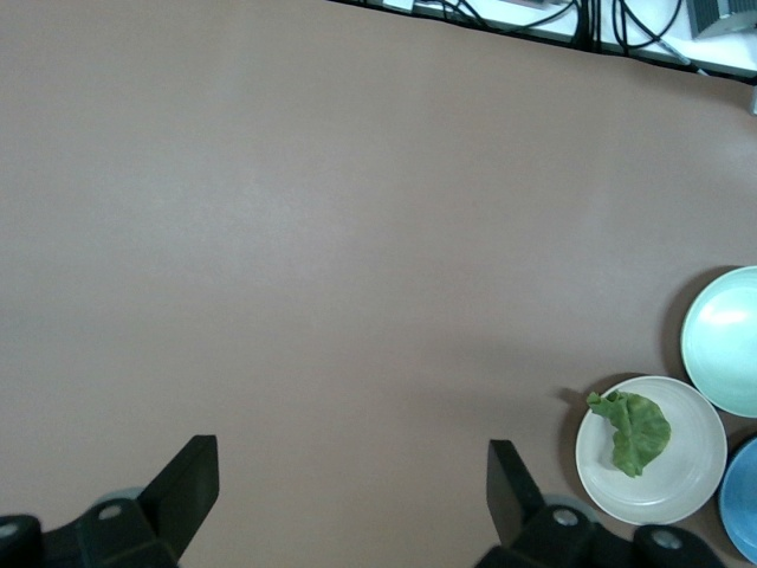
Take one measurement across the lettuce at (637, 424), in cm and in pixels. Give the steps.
Real size ≈ 7.2 cm
Edge pixels: (612, 435), (662, 414)
Size in pixels = √((662 − 612)² + (435 − 414)²) = 54 px
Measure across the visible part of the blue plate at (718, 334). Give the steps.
Real size ≈ 17.0 cm
Edge pixels: (719, 277), (719, 406)
Size in pixels = 406 − 277 = 129 px
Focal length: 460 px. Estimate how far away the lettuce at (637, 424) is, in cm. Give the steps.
Distance from the camera = focal length × real size ÷ size in pixels = 460 × 7.2 ÷ 54 = 61.3 cm
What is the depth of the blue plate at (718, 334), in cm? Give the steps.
Distance from the camera = focal length × real size ÷ size in pixels = 460 × 17.0 ÷ 129 = 60.6 cm
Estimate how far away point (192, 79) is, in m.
0.606
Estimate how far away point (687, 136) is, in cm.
61.2
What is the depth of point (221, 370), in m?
0.614
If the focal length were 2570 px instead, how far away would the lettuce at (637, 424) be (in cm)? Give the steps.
Distance from the camera = focal length × real size ÷ size in pixels = 2570 × 7.2 ÷ 54 = 342.7 cm
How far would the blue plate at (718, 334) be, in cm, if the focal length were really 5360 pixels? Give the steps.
Distance from the camera = focal length × real size ÷ size in pixels = 5360 × 17.0 ÷ 129 = 706.4 cm
